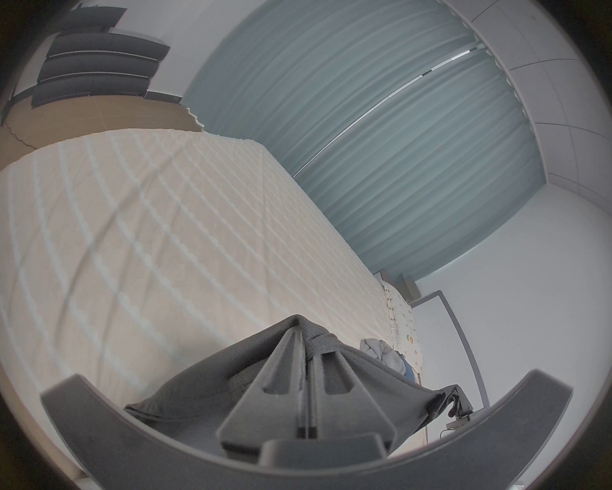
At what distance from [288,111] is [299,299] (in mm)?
1457

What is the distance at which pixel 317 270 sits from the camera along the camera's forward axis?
0.67m

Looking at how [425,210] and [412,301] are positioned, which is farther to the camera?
[412,301]

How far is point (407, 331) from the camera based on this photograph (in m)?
0.92

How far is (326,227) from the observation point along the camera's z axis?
42.00 inches

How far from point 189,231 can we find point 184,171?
0.713ft

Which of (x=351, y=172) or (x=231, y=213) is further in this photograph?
(x=351, y=172)

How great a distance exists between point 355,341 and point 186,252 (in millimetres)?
646

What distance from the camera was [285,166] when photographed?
1387 mm

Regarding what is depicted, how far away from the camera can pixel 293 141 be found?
4.184 feet

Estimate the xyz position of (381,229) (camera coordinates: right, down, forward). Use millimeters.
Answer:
(721, -137, 1471)

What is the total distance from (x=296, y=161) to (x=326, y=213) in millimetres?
541

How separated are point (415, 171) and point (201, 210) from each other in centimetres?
152.5

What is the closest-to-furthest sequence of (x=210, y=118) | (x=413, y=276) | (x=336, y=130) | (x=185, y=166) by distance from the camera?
(x=185, y=166), (x=336, y=130), (x=210, y=118), (x=413, y=276)

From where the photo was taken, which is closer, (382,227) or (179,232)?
(179,232)

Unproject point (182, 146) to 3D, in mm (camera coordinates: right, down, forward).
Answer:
(-416, -332, 430)

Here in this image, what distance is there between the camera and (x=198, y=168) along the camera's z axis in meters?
0.45

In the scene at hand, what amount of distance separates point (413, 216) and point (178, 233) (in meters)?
1.66

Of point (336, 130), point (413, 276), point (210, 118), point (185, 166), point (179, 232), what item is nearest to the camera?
point (179, 232)

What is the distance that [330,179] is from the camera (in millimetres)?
1362

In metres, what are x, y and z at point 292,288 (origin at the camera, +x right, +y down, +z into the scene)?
(-0.037, 0.134, 0.494)

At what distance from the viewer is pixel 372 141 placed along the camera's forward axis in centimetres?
114.4

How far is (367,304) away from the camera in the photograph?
0.88 meters
